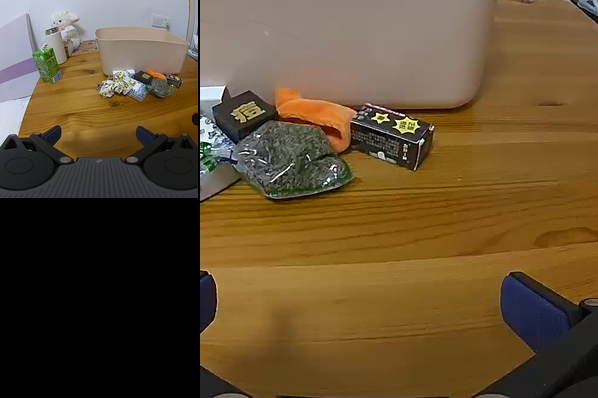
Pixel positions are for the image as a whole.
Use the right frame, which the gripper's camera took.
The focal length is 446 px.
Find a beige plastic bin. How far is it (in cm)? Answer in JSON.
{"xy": [308, 22], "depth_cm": 28.3}
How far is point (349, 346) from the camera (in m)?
0.203
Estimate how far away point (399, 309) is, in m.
0.219
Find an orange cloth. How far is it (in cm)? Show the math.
Location: (317, 112)
Opposite edges: (276, 108), (350, 132)
Apparent span = sqrt((350 - 276)**2 + (132 - 108)**2) = 78 px
True span ~ 5.5 cm
Distance from the camera = focal length * true span / apparent span = 446 * 5.5 / 78 = 31.4 cm
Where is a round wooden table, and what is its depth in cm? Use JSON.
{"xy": [427, 232], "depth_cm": 25.8}
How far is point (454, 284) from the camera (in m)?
0.229
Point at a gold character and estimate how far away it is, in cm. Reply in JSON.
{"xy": [245, 112], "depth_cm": 29.5}
